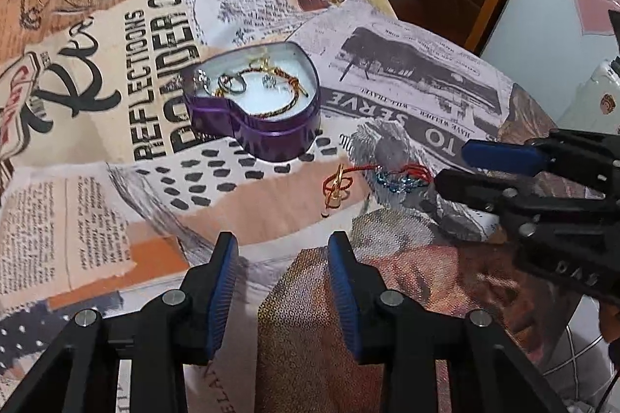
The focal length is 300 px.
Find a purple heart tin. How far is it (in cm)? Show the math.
Location: (260, 88)
Endpoints: (188, 113), (320, 96)
Size in the image = √((320 − 188)² + (113 − 96)²) = 133 px
Real size ≈ 9.2 cm
Depth = focal length × real size / size in the image = 300 × 9.2 / 133 = 20.8 cm
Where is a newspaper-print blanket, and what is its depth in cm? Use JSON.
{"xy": [93, 195], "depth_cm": 15.1}
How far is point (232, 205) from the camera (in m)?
0.18
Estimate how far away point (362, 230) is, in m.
0.17
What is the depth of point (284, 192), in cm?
18.6
